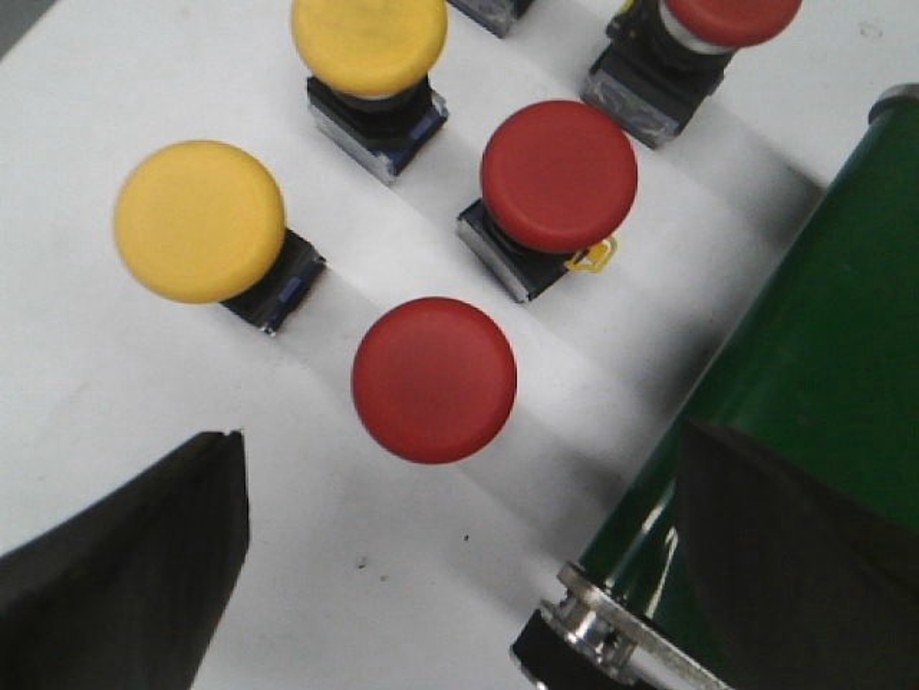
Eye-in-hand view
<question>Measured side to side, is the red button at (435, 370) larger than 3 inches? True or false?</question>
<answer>False</answer>
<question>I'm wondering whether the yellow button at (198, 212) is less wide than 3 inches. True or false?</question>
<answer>True</answer>
